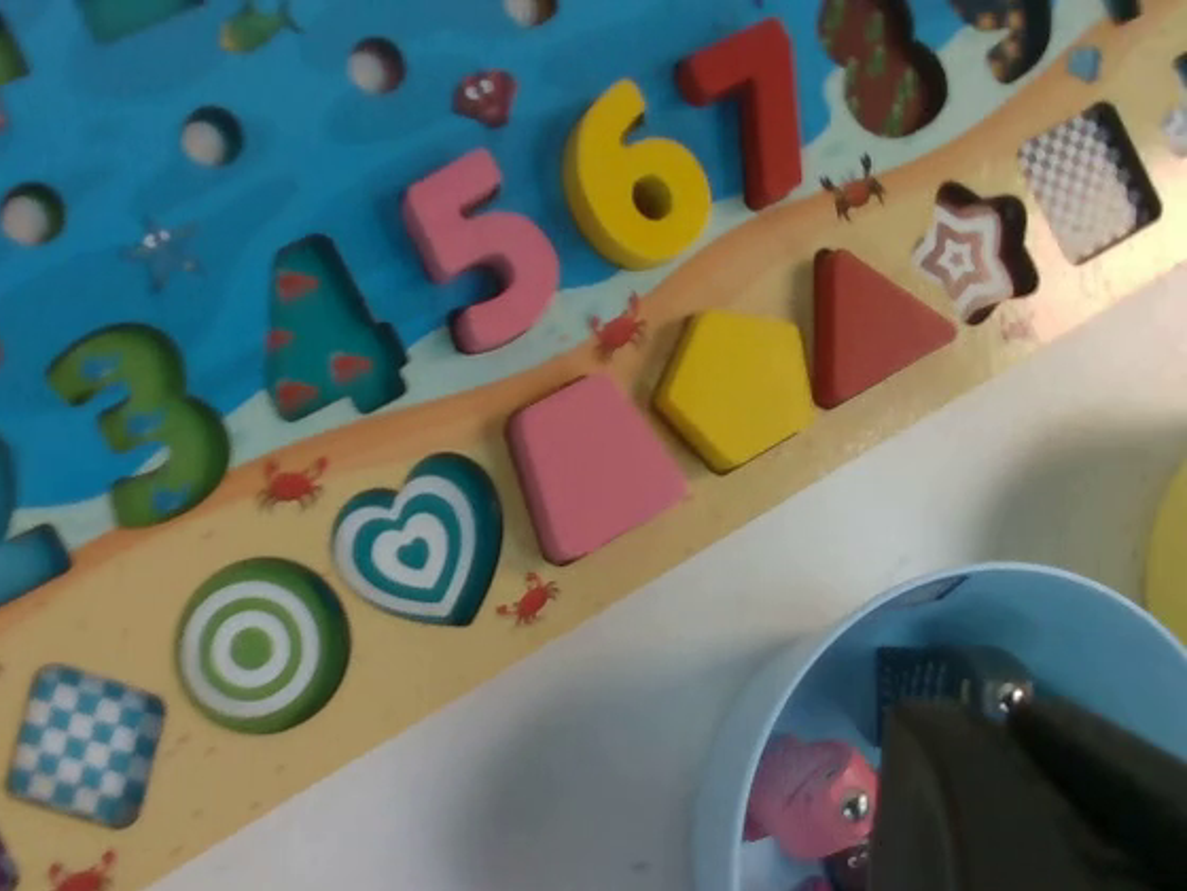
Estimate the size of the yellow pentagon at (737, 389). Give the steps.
Real size ≈ 3.3 cm
Edges: (697, 317), (770, 446)
Size in the image = √((770 − 697)² + (446 − 317)²) = 148 px
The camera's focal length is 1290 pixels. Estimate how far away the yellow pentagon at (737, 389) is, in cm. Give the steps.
Depth = focal length × real size ÷ size in the image = 1290 × 3.3 ÷ 148 = 28.8 cm
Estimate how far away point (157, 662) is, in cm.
25.3
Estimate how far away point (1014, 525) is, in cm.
30.7
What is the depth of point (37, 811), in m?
0.24
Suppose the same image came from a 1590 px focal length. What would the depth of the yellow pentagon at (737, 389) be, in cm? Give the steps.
Depth = focal length × real size ÷ size in the image = 1590 × 3.3 ÷ 148 = 35.5 cm
